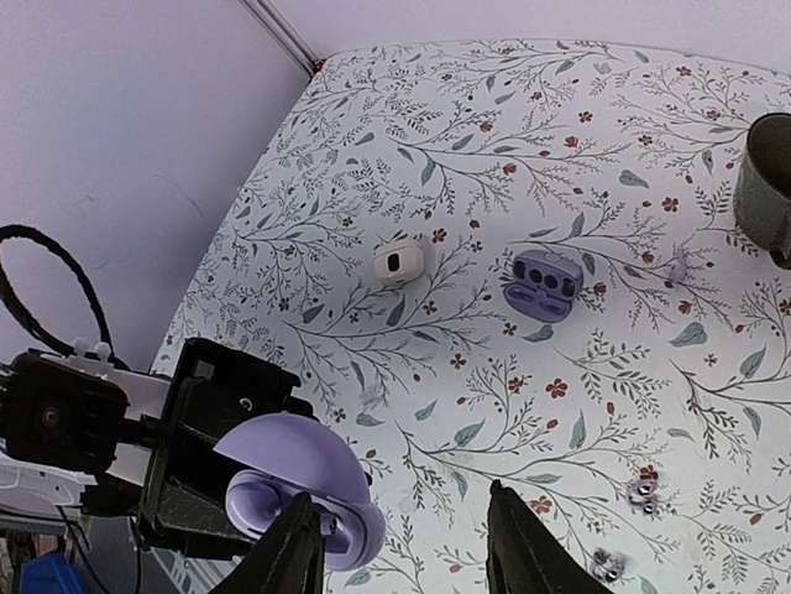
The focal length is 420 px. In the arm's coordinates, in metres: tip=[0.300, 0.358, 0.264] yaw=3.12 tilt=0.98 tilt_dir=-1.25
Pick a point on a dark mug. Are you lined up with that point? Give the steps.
Dark mug: pixel (757, 186)
Where the gripper would land if lowered straight down: (548, 483)
Gap right in the image ~ 0.210 m
Gap up in the image ~ 0.171 m
Image right, in the arm's axes = (cos(yaw), sin(yaw)) = (cos(3.12), sin(3.12)) = (-1.000, 0.022)
Image up, in the arm's axes = (-sin(yaw), cos(yaw)) = (-0.022, -1.000)
Move = gap right * image right + gap up * image up = 0.210 * (-1.000, 0.022) + 0.171 * (-0.022, -1.000) = (-0.214, -0.166) m
New position = tip + move = (0.300, 0.358) + (-0.214, -0.166) = (0.086, 0.192) m
Length of the move = sqrt((-0.214)**2 + (-0.166)**2) = 0.271 m
Lined up (within 0.02 m)? 0.271 >= 0.02, so no
